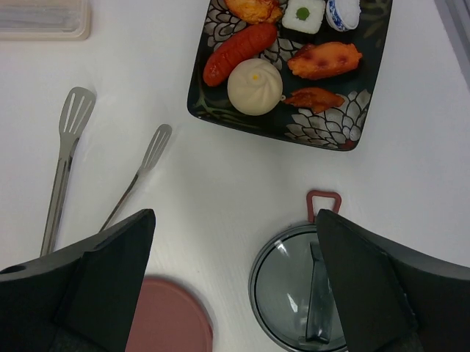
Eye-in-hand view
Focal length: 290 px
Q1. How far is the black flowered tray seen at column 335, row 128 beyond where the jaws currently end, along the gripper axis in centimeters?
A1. Around 16.0 centimeters to go.

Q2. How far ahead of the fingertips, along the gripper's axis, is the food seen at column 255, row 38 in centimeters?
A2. Roughly 22.9 centimeters ahead of the tips.

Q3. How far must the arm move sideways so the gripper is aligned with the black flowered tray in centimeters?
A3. Around 10.7 centimeters right.

